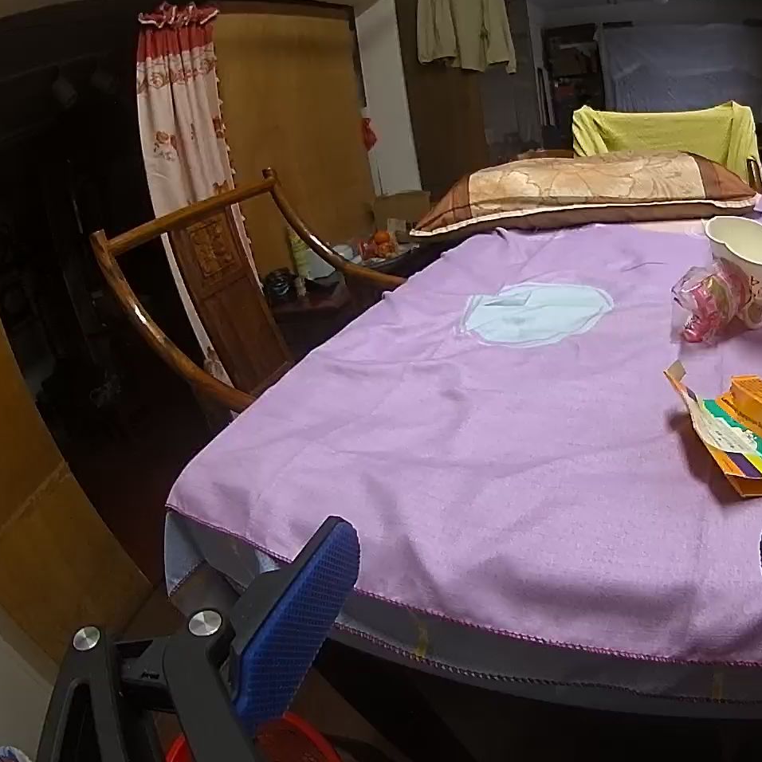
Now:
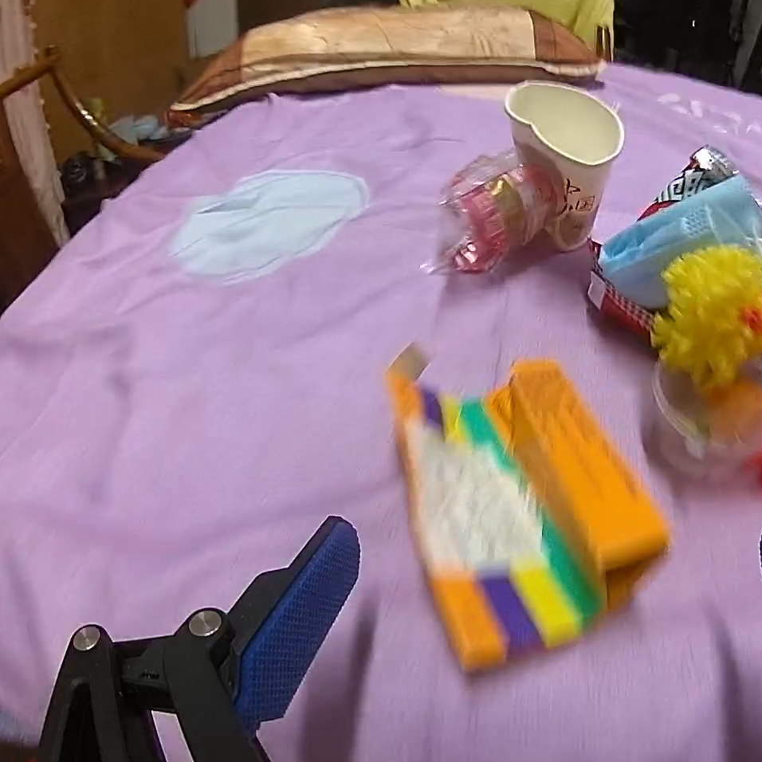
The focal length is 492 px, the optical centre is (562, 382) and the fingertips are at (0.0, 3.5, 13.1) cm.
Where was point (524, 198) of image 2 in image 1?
[727, 289]
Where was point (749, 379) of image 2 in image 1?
out of view
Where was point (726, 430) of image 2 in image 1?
out of view
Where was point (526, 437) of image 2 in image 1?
[744, 407]
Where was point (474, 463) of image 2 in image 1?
[716, 422]
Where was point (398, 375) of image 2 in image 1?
[671, 376]
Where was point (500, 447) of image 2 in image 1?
[728, 418]
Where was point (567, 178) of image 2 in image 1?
[750, 275]
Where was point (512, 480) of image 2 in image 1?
[738, 428]
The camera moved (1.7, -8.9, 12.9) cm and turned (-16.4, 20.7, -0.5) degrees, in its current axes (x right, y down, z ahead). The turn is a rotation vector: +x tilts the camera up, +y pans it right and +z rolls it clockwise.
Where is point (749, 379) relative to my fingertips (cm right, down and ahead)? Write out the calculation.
Match in image 1: out of view, so can't triangulate
Estimated depth ≈ 18.3 cm
Right of the camera ≈ 7.3 cm
Down from the camera ≈ -0.1 cm
Offset = (right, down, depth) - fingertips = (7.3, -0.1, 18.3) - (0.0, 3.5, 13.1) = (7.3, -3.6, 5.2) cm
If I closed now, would that point be between the fingertips? no
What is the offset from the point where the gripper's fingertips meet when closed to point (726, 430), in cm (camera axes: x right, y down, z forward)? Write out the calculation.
Match in image 1: out of view, so can't triangulate
Estimated depth ≈ 16.9 cm
Right of the camera ≈ 5.9 cm
Down from the camera ≈ 1.7 cm
Offset = (right, down, depth) - fingertips = (5.9, 1.7, 16.9) - (0.0, 3.5, 13.1) = (5.9, -1.8, 3.8) cm
If I closed now, would that point be between the fingertips? no
